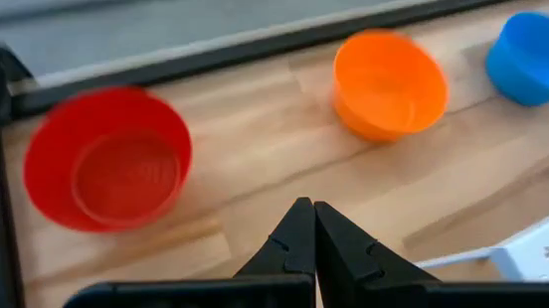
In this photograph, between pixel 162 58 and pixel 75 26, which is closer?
pixel 162 58

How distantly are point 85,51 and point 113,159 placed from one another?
1281mm

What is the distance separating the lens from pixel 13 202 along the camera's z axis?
0.265 meters

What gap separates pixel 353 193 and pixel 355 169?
0.025 meters

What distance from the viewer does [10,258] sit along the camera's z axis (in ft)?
0.788

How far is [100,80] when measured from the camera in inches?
12.22

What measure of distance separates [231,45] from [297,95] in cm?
8.8

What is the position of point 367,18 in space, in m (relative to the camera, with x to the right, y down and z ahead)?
(0.112, -0.164, 0.385)

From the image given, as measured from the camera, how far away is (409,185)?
12.24 inches

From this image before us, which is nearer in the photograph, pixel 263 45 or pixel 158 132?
pixel 158 132

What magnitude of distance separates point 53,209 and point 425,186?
0.319 meters

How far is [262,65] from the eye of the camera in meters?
0.350

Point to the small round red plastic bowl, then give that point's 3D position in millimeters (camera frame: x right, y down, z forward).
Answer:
[105,159], at (-147, 5, 286)

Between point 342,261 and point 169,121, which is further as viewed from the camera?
point 169,121

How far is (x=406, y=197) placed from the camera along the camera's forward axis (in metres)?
0.306

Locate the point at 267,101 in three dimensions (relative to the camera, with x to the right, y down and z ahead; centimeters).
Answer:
(-0.7, -5.3, 33.1)

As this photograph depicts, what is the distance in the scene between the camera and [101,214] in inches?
10.53

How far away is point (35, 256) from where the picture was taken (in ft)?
0.823
